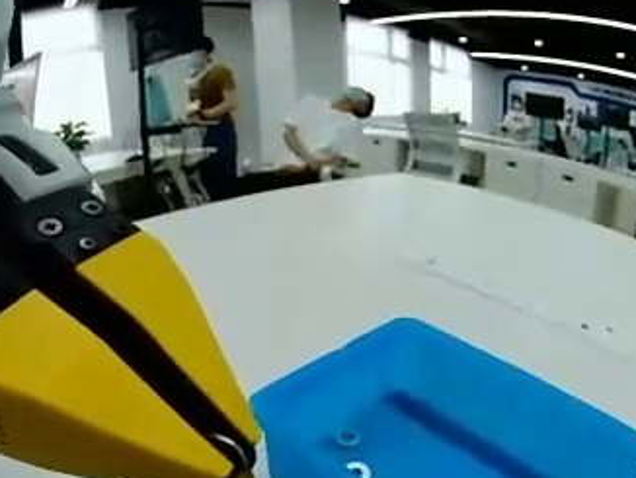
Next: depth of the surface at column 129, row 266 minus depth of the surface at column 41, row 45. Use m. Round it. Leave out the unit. -2.9
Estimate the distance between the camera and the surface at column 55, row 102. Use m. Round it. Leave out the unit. 3.2
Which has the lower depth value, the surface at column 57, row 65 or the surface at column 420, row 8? surface at column 57, row 65
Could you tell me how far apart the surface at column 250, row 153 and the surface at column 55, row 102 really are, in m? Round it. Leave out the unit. 2.1
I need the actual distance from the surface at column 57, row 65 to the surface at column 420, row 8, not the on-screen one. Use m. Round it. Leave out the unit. 4.0
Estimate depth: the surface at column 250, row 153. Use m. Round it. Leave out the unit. 4.3
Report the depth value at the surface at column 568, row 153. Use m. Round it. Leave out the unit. 4.5
